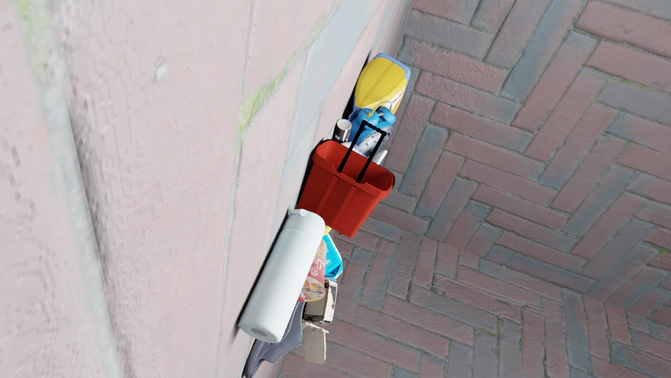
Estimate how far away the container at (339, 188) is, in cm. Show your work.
Edge pixels: (376, 146), (327, 226)
Physical size across the line of sight ≈ 16.1 cm
Size in pixels = √((376 − 327)² + (226 − 146)²) = 94 px
Focal length ≈ 480 px
Distance = focal length × physical size ÷ size in pixels = 480 × 16.1 ÷ 94 = 82.2 cm
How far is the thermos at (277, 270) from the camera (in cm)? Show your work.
Edge pixels: (308, 210), (256, 339)
Physical size across the line of sight ≈ 21.0 cm
Size in pixels = √((308 − 256)² + (339 − 210)²) = 139 px
Distance = focal length × physical size ÷ size in pixels = 480 × 21.0 ÷ 139 = 72.5 cm
